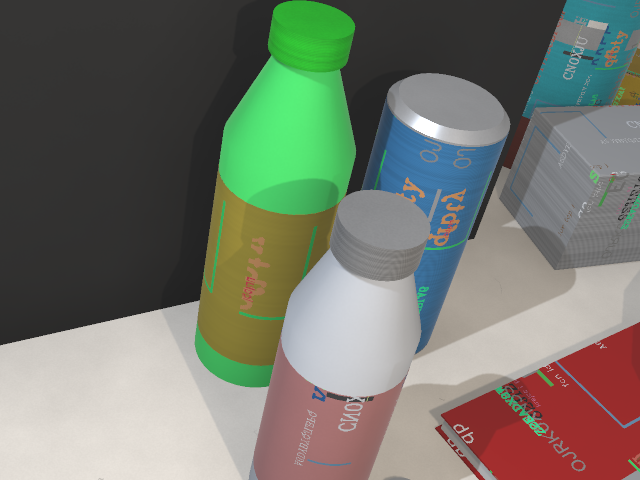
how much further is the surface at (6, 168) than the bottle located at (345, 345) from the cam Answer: 5.2 cm
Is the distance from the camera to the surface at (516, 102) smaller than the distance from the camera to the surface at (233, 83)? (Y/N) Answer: N
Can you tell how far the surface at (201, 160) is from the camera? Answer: 37.7 cm
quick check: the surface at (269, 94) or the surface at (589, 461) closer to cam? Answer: the surface at (269, 94)
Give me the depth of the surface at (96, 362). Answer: 39.2 cm
